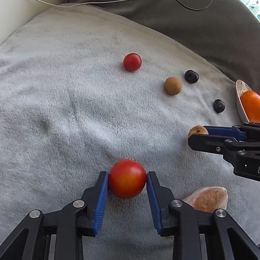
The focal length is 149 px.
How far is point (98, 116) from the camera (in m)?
0.154
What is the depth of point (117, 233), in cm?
11.6
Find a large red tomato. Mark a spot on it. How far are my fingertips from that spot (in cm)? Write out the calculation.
Where the fingertips would meet: at (127, 175), depth ~ 13.1 cm
Large red tomato: at (127, 182), depth ~ 10.7 cm
Forward = object depth - fingertip depth = 10.7 - 13.1 = -2.4 cm
Right of the fingertips ~ 0.0 cm
Down from the fingertips ~ -0.1 cm
Total distance = sqrt(forward**2 + right**2 + down**2) = sqrt((-2.4)**2 + 0.0**2 + (-0.1)**2) = 2.4 cm
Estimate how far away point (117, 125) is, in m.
0.157
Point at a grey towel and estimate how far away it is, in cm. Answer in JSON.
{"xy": [34, 122], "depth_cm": 12.4}
